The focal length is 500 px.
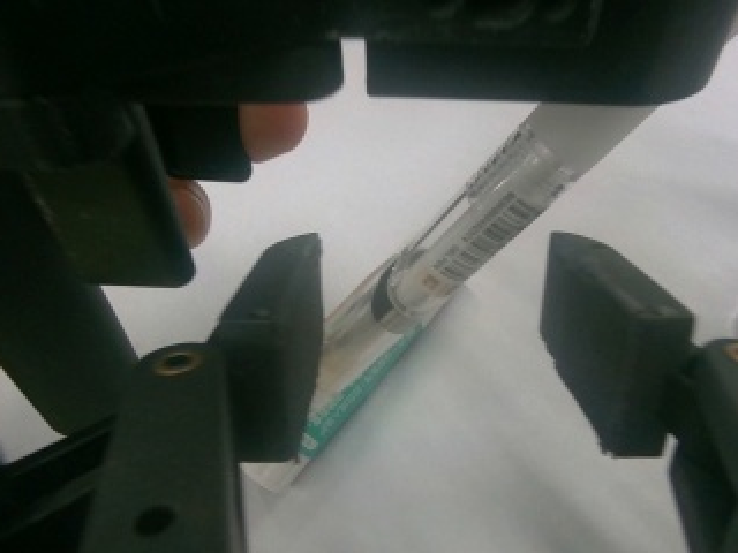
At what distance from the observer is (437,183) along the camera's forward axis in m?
0.221

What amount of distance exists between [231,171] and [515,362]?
110 millimetres

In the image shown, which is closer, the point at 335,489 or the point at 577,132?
the point at 577,132

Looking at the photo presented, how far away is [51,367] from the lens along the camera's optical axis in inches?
3.88

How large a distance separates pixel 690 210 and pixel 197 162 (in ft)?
0.519

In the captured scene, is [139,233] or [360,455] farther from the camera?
[360,455]

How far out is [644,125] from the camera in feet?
0.631

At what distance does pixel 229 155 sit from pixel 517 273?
120mm

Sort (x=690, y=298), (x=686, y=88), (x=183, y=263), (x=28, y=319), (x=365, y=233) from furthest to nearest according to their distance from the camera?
(x=365, y=233), (x=690, y=298), (x=28, y=319), (x=183, y=263), (x=686, y=88)

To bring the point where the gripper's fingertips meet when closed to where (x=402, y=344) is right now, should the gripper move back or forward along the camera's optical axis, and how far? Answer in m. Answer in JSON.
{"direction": "forward", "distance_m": 0.056}

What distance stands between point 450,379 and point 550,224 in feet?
0.230

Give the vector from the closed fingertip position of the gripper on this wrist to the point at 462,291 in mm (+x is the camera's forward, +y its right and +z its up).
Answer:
(71, 19, 1)

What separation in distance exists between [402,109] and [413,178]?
5.6cm

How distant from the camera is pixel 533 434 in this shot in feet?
0.472

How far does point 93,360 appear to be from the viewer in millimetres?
102

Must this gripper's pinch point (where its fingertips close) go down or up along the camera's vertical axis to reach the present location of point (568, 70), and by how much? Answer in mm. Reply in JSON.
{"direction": "up", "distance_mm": 26}

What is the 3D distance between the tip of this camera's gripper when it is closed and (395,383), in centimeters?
6.8

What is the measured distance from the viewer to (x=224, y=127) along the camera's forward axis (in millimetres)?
85

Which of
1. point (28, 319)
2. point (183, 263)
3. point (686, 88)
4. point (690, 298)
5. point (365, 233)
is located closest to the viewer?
point (686, 88)

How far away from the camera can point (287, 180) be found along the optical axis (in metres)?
0.266

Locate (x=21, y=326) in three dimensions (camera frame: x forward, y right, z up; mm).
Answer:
(92, -61, -9)

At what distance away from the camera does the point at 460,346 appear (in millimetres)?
170

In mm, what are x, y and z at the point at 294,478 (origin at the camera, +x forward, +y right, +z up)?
(164, -24, -66)

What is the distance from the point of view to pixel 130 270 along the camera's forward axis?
0.217 feet

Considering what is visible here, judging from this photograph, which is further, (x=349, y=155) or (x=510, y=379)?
(x=349, y=155)

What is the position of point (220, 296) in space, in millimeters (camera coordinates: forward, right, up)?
(234, -68, -9)

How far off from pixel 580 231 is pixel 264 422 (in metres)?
0.140
